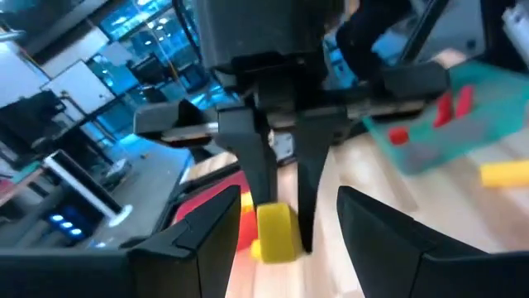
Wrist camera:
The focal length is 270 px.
**If each half of the frame held a separate inventory, which half's inventory, right or left, would contain the translucent green tray at [436, 145]?**
Right.

**If the camera turned away from the translucent green tray at [436, 145] by mistake, from which edge of the view would the translucent green tray at [436, 145] leave, right or left?**
Right.

